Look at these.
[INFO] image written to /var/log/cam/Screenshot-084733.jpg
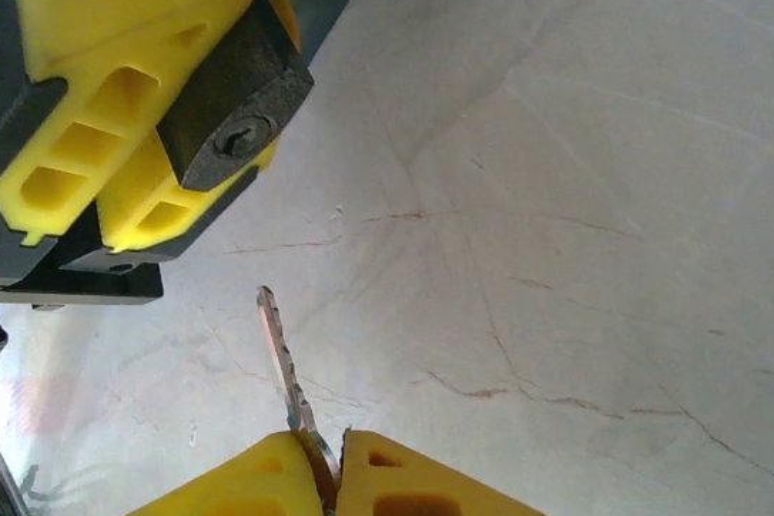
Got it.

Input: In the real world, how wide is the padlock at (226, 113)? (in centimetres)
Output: 1.9 cm
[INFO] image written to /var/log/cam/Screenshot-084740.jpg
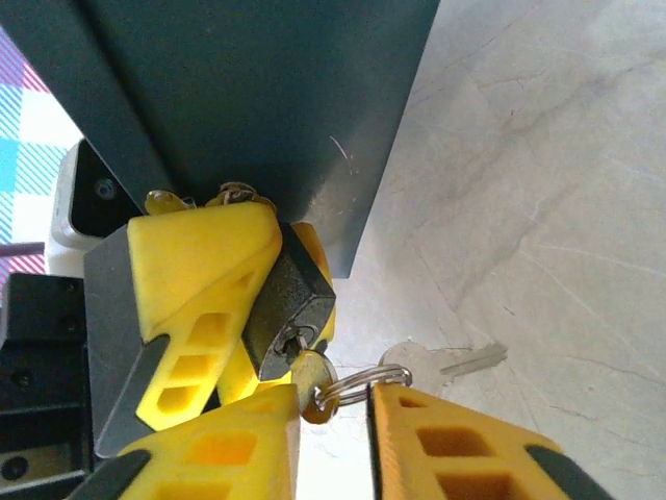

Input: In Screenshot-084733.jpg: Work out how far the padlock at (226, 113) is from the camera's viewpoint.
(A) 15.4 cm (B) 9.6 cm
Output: B
